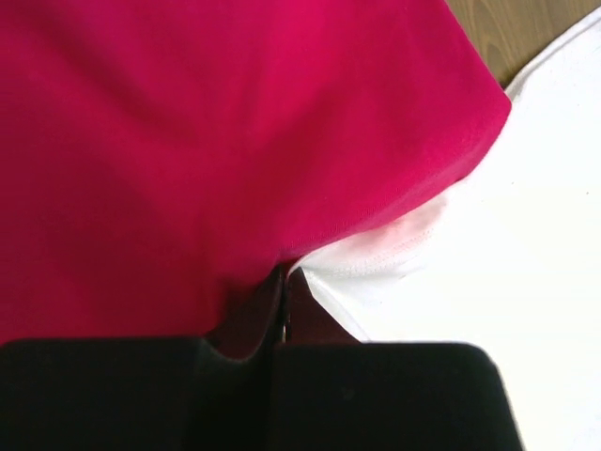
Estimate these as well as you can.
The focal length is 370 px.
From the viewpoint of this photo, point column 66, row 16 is 11.7 cm away.
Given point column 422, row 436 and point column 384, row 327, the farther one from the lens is point column 384, row 327.
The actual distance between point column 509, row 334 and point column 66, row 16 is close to 31.4 cm.
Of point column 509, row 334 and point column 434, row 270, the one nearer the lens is point column 434, row 270.
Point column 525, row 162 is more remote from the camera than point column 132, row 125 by 11.1 cm.
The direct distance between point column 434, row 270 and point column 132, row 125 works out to 17.5 cm.
